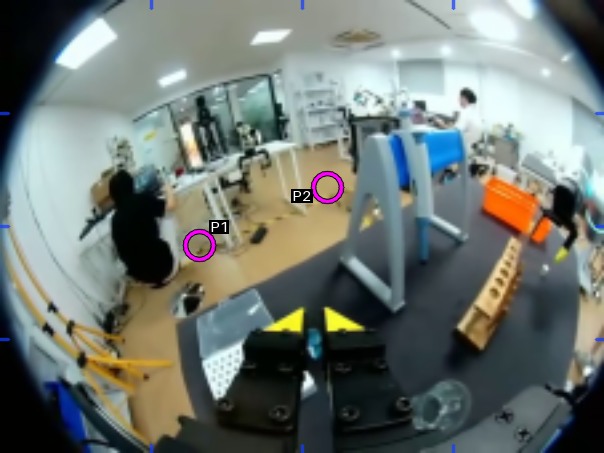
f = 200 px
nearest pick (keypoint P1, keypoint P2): Keypoint P1.
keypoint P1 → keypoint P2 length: 171 centimetres.
